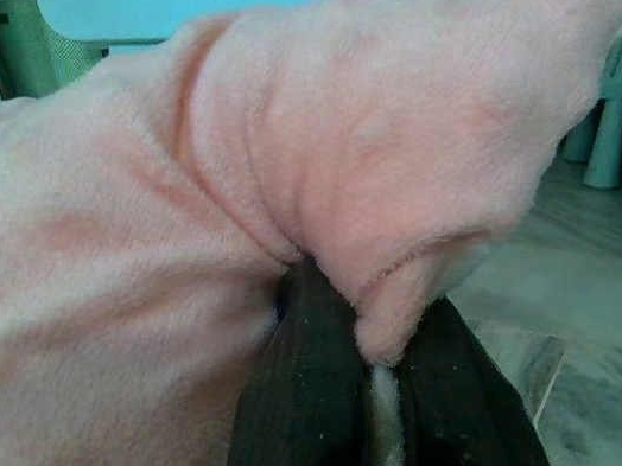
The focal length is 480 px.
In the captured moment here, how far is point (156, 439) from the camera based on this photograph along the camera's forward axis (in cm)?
7.1

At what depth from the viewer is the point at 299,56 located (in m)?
0.080

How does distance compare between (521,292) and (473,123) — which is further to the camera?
(521,292)

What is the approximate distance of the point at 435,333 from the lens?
67mm

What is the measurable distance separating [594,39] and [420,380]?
54 mm

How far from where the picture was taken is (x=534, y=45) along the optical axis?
0.066 meters

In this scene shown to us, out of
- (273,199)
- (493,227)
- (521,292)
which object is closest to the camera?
(493,227)

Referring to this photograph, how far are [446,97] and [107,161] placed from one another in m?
0.056

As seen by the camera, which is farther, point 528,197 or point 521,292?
point 521,292

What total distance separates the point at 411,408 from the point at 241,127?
0.053 meters

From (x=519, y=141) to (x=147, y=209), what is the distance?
58mm

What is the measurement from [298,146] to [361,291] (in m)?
0.025

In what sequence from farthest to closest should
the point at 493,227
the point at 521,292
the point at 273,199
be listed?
the point at 521,292
the point at 273,199
the point at 493,227

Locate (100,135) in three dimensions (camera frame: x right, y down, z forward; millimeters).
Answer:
(-37, -17, 85)

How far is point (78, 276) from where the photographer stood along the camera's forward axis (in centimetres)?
7.4

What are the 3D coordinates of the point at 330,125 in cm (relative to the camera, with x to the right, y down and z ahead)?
(0.3, -1.6, 7.2)

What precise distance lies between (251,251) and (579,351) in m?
0.781

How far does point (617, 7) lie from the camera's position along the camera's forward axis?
0.071 m

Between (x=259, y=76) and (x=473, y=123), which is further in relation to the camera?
(x=259, y=76)

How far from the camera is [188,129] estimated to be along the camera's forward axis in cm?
8.9

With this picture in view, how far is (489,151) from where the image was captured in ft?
0.203

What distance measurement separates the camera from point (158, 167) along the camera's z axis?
0.085m

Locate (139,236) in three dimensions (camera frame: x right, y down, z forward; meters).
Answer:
(-0.028, 0.001, 0.079)
